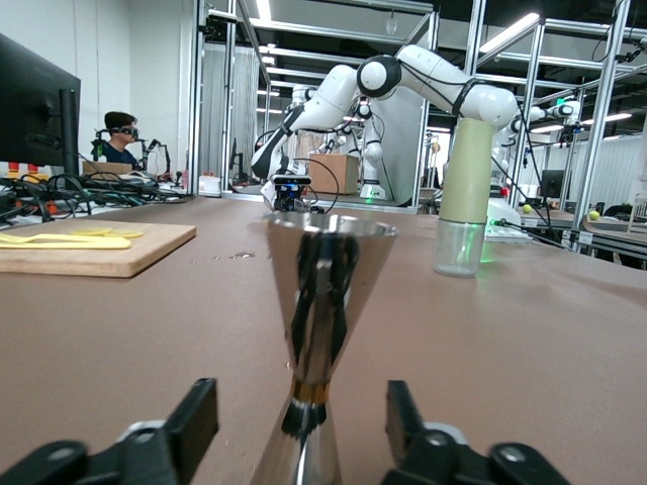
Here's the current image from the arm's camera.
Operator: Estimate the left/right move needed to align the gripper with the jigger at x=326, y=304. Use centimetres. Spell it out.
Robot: One centimetre to the right
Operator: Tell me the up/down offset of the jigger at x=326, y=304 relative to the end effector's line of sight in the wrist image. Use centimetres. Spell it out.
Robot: Five centimetres up
